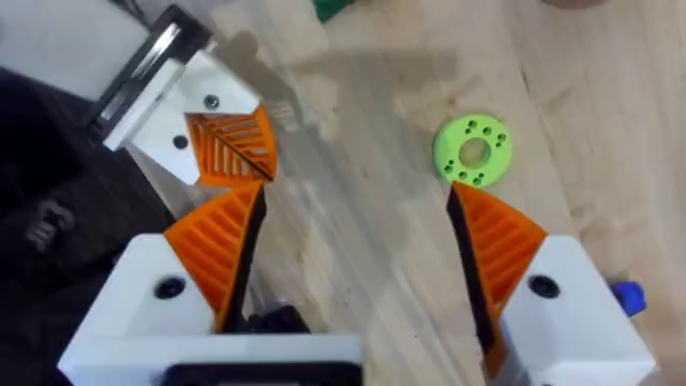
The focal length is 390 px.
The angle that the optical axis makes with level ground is 70°.
